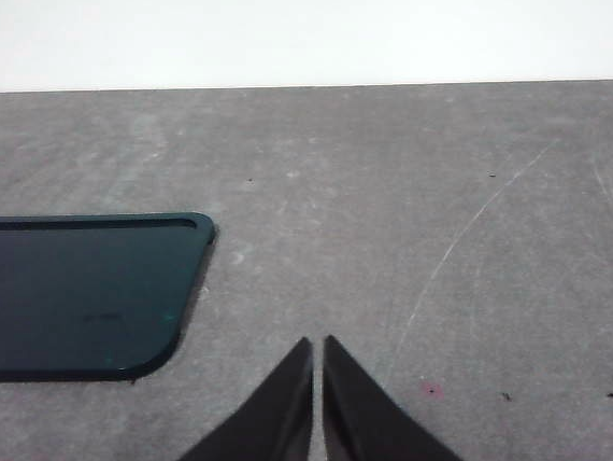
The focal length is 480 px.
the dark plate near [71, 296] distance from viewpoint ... 0.318 meters
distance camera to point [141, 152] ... 0.517 meters
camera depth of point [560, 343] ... 0.270 meters
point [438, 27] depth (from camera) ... 0.632 meters
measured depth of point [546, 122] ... 0.546 meters
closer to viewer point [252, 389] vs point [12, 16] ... point [252, 389]
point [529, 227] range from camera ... 0.369 meters
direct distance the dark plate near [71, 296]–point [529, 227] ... 0.329 meters
